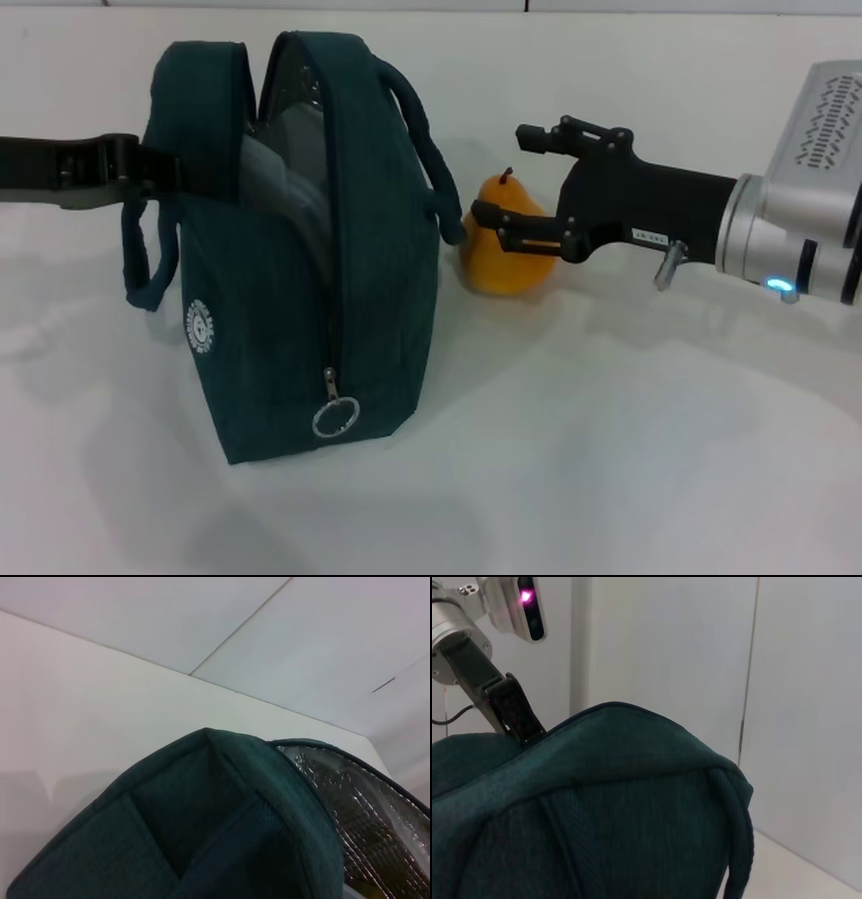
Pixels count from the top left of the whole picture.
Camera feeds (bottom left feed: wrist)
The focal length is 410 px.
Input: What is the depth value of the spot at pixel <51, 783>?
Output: 30.1cm.
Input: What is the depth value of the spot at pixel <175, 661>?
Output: 48.9cm.
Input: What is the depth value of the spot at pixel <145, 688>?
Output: 44.6cm.
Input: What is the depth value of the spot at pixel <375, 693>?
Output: 75.6cm.
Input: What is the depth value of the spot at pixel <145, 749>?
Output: 39.4cm.
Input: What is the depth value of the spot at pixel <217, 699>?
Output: 54.9cm.
